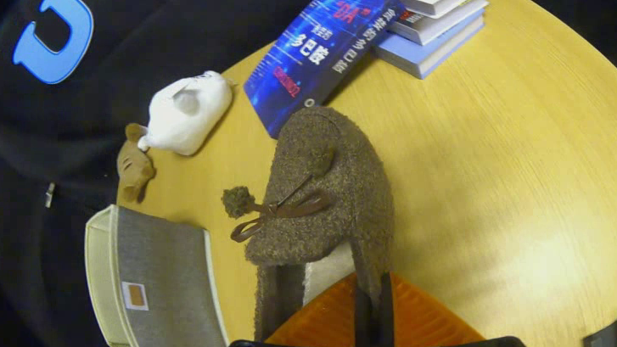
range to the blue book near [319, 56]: 13.7 inches
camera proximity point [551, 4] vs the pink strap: Can't see any pink strap
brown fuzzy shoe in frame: Yes
